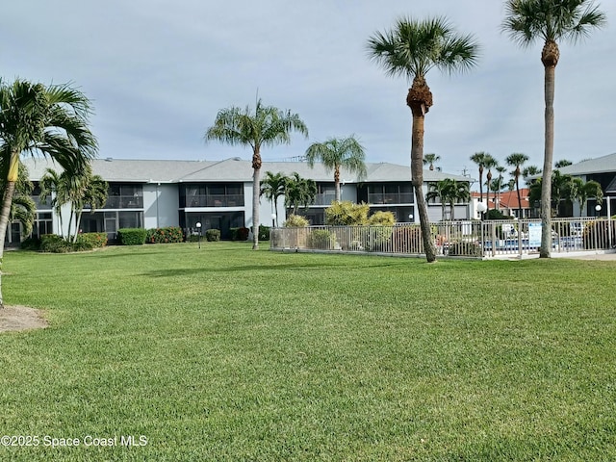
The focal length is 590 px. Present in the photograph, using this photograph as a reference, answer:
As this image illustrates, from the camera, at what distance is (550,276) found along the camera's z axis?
12.7 meters

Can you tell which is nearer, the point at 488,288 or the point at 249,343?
the point at 249,343

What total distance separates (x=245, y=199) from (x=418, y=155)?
32.2 m

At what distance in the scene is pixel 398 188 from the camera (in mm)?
52750

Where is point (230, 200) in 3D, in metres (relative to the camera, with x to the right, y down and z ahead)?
(-6.46, -2.53, 49.03)

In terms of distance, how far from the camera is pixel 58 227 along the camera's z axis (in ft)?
144

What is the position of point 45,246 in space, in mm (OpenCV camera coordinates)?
(-16376, 992, 36719)

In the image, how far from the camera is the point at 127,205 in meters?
46.4

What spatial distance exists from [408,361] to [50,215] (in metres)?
43.1

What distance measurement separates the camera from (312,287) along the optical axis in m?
12.5

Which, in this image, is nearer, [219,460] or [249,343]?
[219,460]

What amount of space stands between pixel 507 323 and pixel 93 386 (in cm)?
503

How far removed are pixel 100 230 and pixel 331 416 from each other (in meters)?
44.8

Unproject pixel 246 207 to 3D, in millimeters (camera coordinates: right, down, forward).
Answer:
(-5125, -1977, 49312)

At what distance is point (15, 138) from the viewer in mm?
9484

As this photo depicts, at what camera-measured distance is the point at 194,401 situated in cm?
478

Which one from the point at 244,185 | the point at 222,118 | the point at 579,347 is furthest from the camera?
the point at 244,185

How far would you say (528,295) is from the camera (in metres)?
9.88

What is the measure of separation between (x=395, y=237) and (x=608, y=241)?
7740mm

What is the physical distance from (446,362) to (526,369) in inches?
29.5

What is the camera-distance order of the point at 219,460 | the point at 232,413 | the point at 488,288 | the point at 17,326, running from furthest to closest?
the point at 488,288, the point at 17,326, the point at 232,413, the point at 219,460

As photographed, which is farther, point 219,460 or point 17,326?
point 17,326

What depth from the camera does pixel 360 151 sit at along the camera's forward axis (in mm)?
39188
